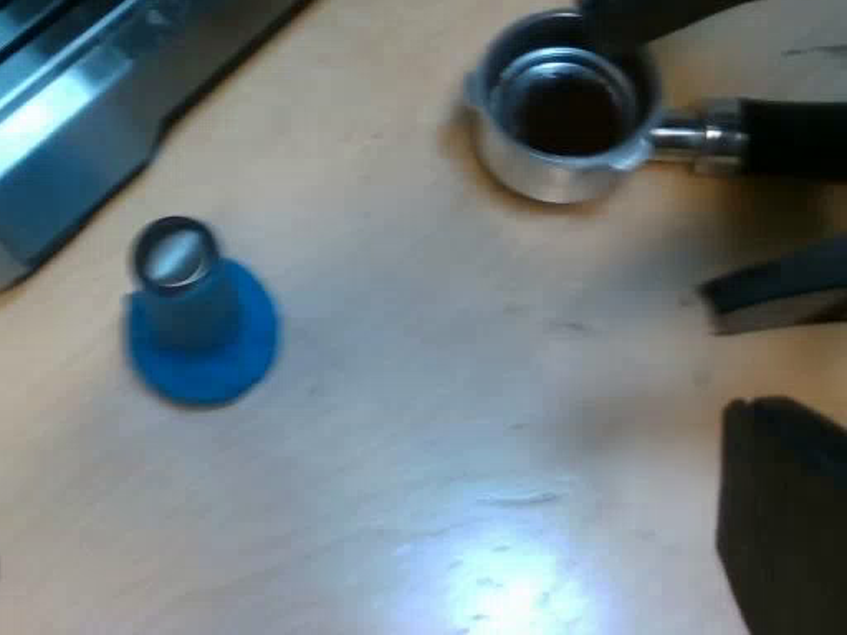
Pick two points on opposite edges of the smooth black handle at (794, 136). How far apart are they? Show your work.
Physical size ≈ 2.5 cm
Opposite edges: (794, 103), (794, 176)
Size in pixels = 176 - 103 = 73 px
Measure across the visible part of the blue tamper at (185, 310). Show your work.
Physical size ≈ 4.7 cm
Opposite edges: (128, 310), (275, 310)
Size in pixels = 275 - 128 = 147 px
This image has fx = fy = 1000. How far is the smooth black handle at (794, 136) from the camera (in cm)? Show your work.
Distance from the camera = focal length · physical size / size in pixels = 1000 · 2.5 / 73 = 34.2 cm
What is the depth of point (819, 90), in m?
0.37
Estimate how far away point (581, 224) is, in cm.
35.2
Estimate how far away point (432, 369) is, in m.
0.33
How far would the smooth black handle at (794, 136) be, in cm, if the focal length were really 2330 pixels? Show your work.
Distance from the camera = focal length · physical size / size in pixels = 2330 · 2.5 / 73 = 79.8 cm
